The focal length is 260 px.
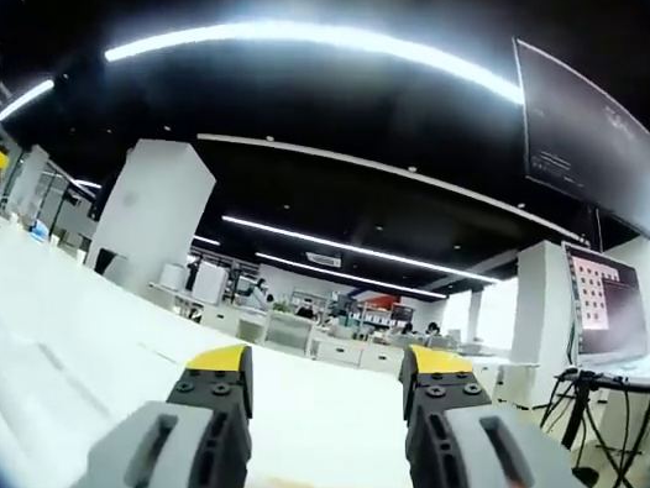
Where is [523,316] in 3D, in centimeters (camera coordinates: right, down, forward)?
(314.1, 119.0, 314.8)

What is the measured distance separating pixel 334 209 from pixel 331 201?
0.214 metres

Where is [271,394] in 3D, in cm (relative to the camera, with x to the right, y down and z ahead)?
(-11.1, 31.0, 46.4)

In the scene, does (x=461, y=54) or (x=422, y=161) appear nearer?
(x=461, y=54)

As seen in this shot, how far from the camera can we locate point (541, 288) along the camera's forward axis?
2.864 m

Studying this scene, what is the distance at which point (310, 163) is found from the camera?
3090 millimetres

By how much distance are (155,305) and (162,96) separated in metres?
2.591

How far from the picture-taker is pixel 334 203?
382.9cm

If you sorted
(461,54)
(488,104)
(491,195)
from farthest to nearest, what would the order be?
(491,195) > (488,104) > (461,54)

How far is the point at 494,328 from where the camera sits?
439.8 cm

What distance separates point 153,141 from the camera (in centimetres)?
302.4

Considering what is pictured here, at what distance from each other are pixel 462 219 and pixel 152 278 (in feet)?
13.869

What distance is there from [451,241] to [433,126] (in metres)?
2.491

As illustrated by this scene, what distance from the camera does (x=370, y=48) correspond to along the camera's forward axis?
140.2 centimetres

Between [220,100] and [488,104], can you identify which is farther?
[220,100]

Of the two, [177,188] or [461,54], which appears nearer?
[461,54]

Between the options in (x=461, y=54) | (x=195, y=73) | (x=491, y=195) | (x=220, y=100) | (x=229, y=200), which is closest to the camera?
(x=461, y=54)

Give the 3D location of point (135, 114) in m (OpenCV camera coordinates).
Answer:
(-2.617, -1.752, 2.535)

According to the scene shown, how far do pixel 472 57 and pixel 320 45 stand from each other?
1141mm

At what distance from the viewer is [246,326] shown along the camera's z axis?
2.424 metres

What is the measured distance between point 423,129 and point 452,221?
1827mm

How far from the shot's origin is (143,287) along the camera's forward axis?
251.9 cm

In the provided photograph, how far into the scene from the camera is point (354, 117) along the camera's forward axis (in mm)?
2245
